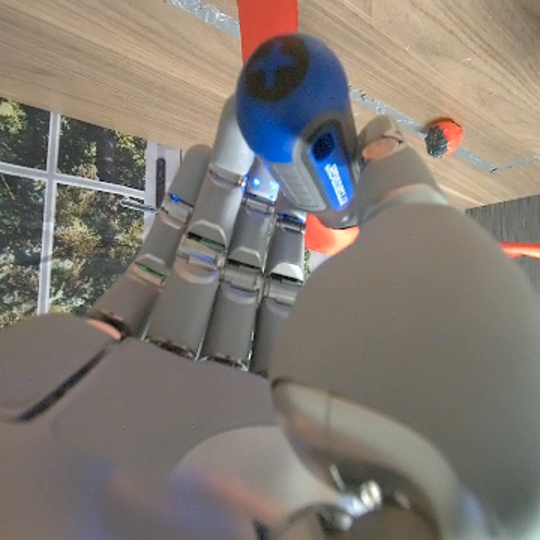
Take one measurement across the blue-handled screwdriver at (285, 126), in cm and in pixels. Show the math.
Real size ≈ 3.0 cm
Opposite edges: (242, 134), (351, 116)
Apparent size = sqrt((351 - 242)^2 + (134 - 116)^2) = 110 px
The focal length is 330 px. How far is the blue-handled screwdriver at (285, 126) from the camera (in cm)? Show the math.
Depth = focal length * real size / apparent size = 330 * 3.0 / 110 = 9.0 cm
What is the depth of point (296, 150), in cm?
8.9
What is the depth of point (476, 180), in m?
0.652
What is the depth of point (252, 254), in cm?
12.1
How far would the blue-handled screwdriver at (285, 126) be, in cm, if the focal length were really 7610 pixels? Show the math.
Depth = focal length * real size / apparent size = 7610 * 3.0 / 110 = 207.5 cm
